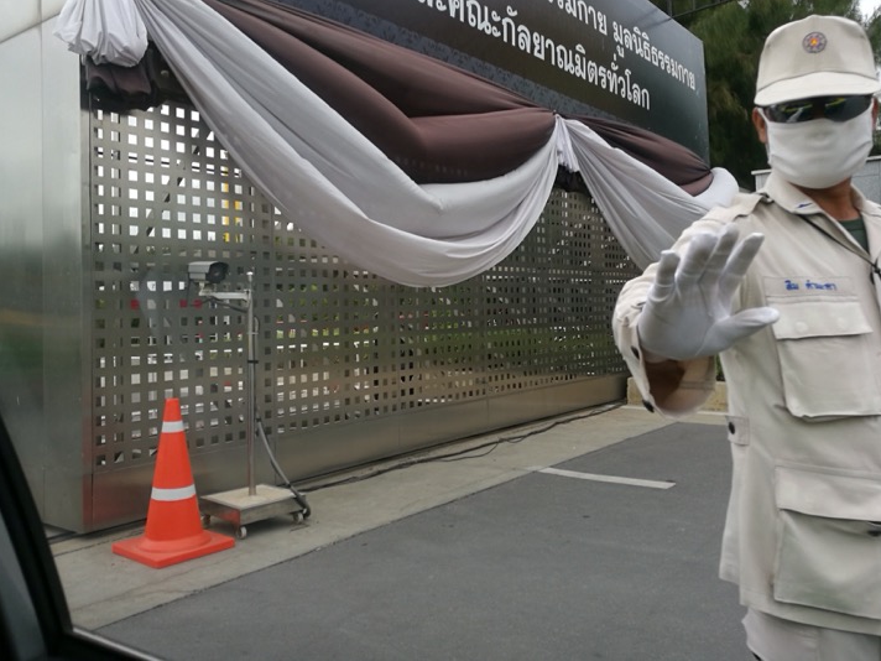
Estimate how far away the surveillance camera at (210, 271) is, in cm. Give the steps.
Opposite edges: (187, 271), (229, 271)
True size ≈ 24.2 cm
Size in the image = 229 − 187 = 42 px
Focal length ≈ 800 px
Depth = focal length × true size / size in the image = 800 × 24.2 / 42 = 461.0 cm
